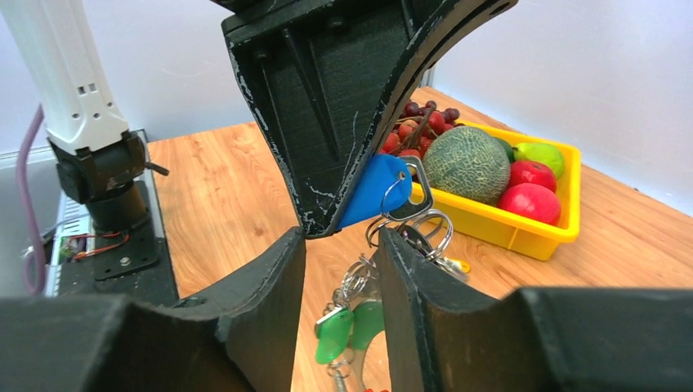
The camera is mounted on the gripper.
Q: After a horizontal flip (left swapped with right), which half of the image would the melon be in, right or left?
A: left
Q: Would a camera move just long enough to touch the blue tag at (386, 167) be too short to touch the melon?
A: yes
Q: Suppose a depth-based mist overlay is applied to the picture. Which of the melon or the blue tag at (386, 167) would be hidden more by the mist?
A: the melon
